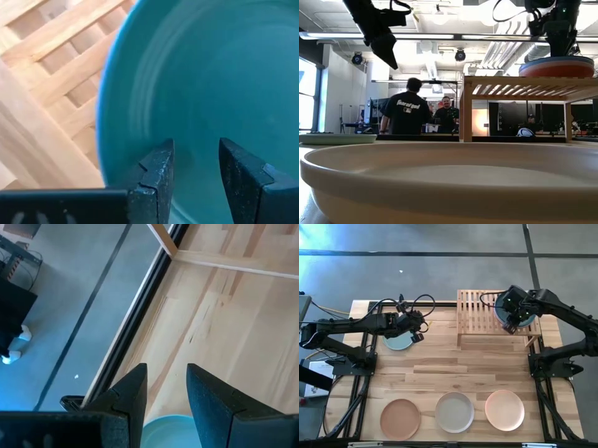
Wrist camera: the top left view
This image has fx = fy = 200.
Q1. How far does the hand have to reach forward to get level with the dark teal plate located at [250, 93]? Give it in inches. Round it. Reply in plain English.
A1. In the pointing direction, the distance still to close between the jaws and the dark teal plate located at [250, 93] is 1 in.

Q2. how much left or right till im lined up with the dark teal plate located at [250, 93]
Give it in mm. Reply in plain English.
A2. Taken left-right from the claw, the dark teal plate located at [250, 93] is located 34 mm right.

